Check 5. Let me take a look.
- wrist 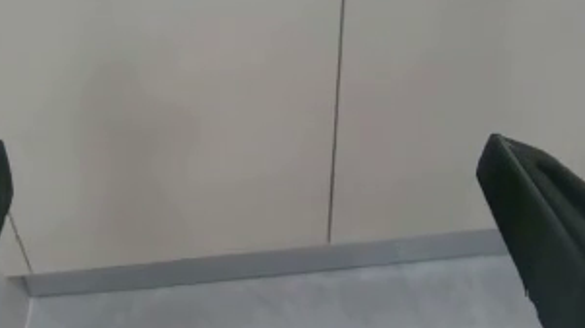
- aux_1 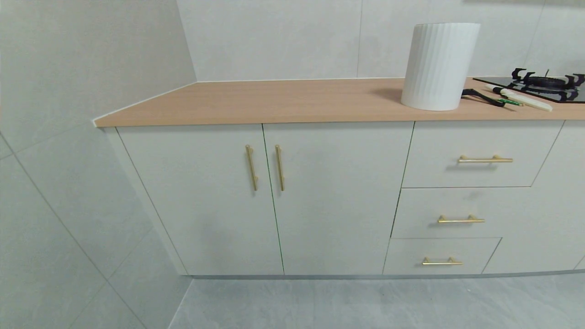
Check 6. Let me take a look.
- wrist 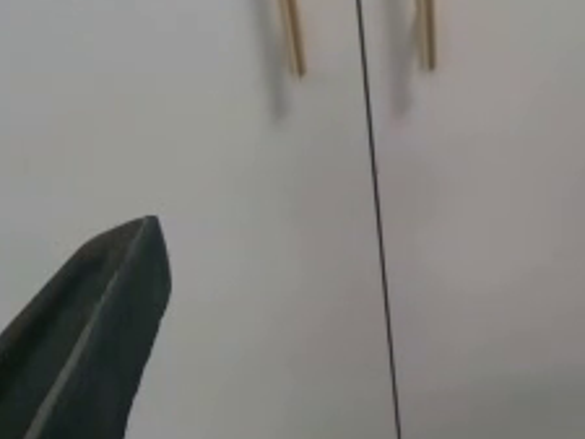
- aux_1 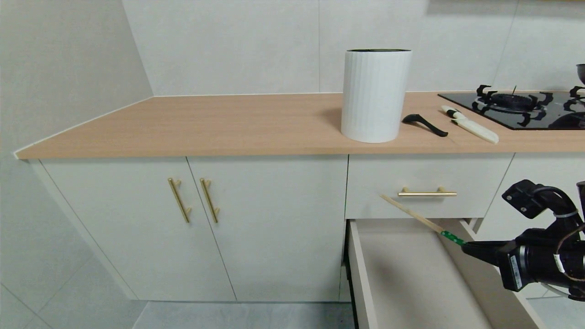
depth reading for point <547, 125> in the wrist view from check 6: 59.2cm.
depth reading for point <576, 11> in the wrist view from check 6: 54.1cm.
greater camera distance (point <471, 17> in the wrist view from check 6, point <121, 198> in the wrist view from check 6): Point <121, 198> in the wrist view from check 6.
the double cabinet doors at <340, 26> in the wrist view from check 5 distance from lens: 69.3cm.
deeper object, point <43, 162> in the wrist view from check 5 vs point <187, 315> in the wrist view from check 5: Point <187, 315> in the wrist view from check 5.
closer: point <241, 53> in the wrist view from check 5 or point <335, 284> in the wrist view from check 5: Point <241, 53> in the wrist view from check 5.
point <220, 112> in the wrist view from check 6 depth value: 60.4cm.
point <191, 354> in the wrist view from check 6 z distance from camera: 74.2cm.
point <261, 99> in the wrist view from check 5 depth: 72.7cm.
